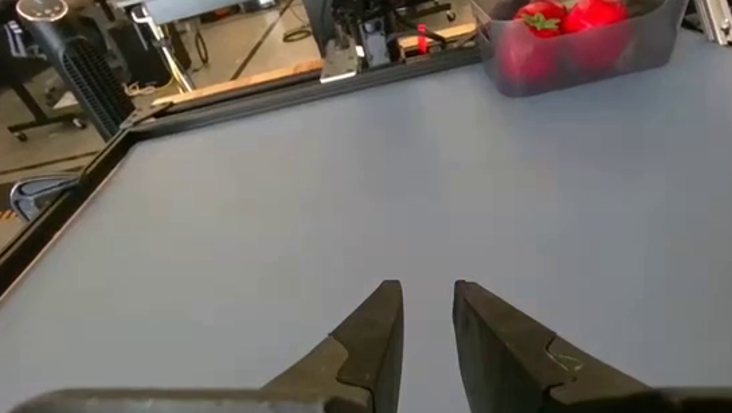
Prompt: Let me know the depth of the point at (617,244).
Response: 27.3 cm.

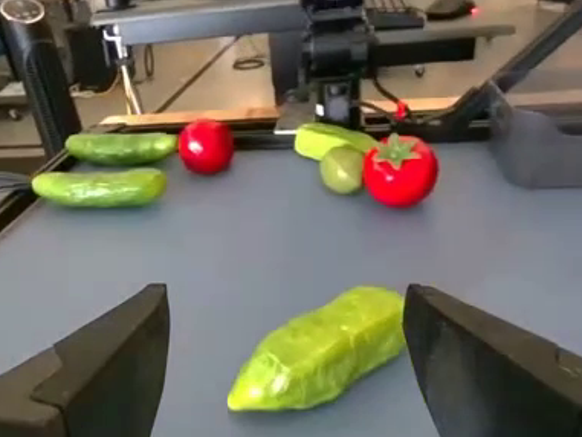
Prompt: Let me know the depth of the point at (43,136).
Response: 151.0 cm.

